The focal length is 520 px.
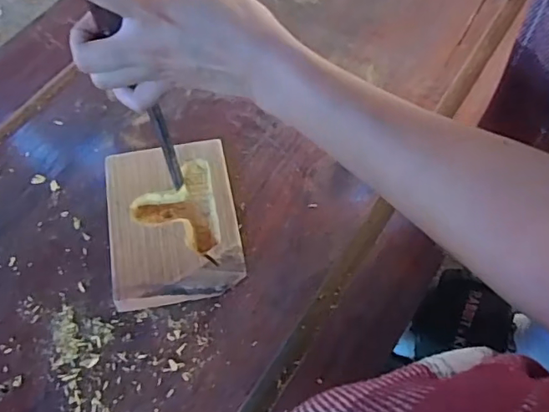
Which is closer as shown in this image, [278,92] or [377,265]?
[278,92]

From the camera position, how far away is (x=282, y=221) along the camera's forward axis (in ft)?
1.49

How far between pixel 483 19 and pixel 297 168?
0.949ft

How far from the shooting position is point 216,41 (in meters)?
0.31

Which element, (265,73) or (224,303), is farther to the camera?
(224,303)

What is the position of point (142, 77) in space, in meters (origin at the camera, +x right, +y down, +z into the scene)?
(-0.085, -0.083, 0.333)

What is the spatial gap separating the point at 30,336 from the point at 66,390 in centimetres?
5.7

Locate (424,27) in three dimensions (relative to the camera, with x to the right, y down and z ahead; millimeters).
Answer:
(166, -197, 587)

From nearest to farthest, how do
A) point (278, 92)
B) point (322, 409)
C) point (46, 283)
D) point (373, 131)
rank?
point (322, 409), point (373, 131), point (278, 92), point (46, 283)

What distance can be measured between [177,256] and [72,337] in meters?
0.10

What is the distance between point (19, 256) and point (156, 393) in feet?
0.57

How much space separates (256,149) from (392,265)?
167 mm

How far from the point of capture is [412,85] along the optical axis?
531 millimetres

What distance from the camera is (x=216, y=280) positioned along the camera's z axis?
0.41m

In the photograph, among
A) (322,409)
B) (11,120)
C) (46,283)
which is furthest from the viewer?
(11,120)

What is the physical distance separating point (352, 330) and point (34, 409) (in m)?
0.24

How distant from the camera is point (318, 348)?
393 millimetres

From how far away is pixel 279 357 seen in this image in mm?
401

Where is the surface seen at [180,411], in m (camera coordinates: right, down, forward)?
(-0.069, 0.150, 0.369)

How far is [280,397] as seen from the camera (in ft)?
1.23

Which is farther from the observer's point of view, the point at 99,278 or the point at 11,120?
the point at 11,120

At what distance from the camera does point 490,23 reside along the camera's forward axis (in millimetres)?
590

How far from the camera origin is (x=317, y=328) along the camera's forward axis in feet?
1.36
